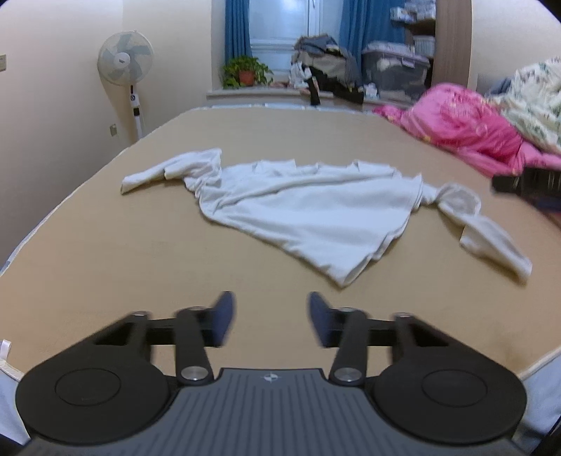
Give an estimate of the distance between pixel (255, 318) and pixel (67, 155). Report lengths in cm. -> 187
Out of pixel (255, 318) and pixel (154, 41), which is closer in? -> pixel (255, 318)
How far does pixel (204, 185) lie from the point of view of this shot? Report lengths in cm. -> 50
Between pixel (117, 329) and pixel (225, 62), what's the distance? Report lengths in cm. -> 271
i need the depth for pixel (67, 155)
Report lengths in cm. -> 132
